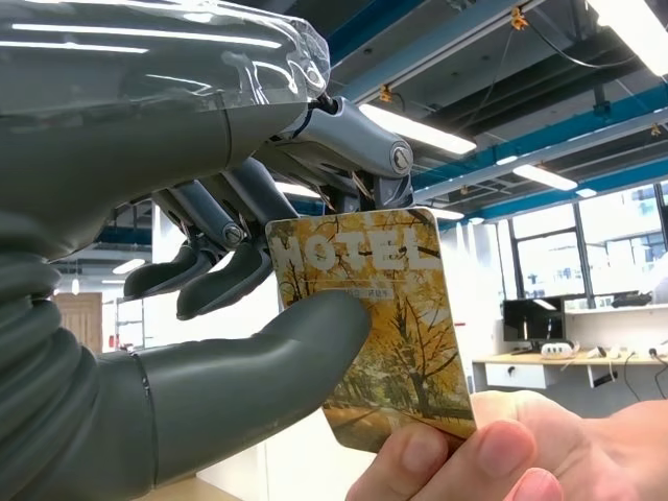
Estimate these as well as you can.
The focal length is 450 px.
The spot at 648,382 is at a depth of 215.0 centimetres.
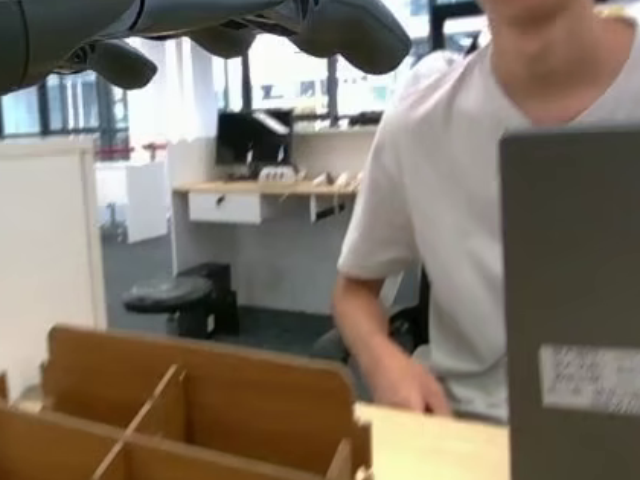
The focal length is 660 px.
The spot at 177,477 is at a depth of 28.5 centimetres.
